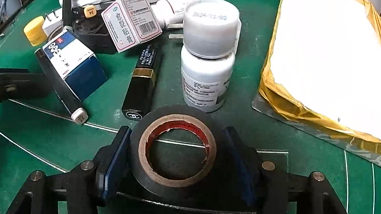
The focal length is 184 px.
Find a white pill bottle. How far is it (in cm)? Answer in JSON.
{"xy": [208, 58], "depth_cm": 10.0}
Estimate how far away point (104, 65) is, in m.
0.179
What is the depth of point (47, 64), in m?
0.147
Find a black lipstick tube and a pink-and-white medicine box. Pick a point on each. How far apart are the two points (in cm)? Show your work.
Black lipstick tube: pixel (141, 82), depth ≈ 14.7 cm
Pink-and-white medicine box: pixel (131, 22), depth ≈ 14.8 cm
Offset across the image ≈ 5.2 cm
Depth offset = 14.8 − 14.7 = 0.1 cm
Distance = √(offset across the image² + depth offset²) = √(5.2² + 0.1²) = 5.2 cm
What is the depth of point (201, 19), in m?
0.084
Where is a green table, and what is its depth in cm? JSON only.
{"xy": [30, 129], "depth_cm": 13.8}
